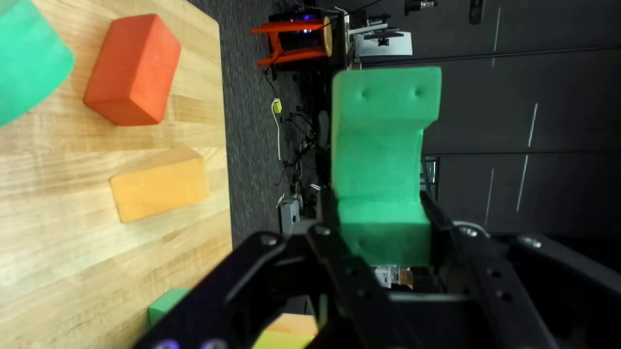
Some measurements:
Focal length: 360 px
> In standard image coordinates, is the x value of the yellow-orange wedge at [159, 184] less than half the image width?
Yes
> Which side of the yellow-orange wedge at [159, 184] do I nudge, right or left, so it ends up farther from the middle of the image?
Right
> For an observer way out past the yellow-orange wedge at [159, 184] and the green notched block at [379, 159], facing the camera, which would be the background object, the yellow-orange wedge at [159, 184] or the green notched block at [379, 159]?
The green notched block
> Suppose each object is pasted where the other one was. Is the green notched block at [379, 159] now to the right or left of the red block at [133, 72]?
Left
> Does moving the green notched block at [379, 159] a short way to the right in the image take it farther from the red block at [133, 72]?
Yes
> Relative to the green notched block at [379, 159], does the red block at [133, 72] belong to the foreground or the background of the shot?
The background
